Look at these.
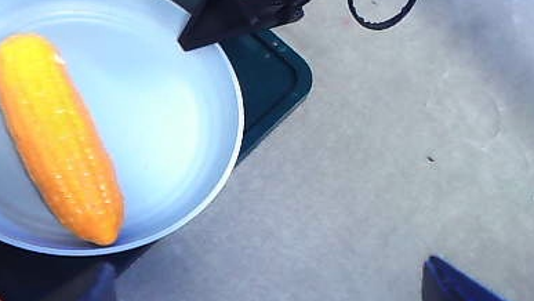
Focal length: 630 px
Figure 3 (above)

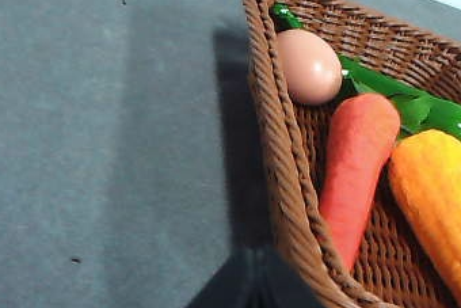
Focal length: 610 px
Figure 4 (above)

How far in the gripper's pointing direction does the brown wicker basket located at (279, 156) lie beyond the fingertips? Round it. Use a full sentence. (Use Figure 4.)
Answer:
Moving straight along its axis, the tool tip reaches the level of the brown wicker basket located at (279, 156) after 14 centimeters.
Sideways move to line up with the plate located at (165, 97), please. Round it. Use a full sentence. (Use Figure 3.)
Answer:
I need to move sideways to line up with the plate located at (165, 97), and the move is 8 centimeters left.
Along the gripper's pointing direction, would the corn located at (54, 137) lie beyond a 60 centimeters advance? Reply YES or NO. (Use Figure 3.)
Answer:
NO
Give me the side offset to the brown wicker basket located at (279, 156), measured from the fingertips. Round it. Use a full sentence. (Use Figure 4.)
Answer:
The lateral move that lines the hand up with the brown wicker basket located at (279, 156) is 1 centimeter right.
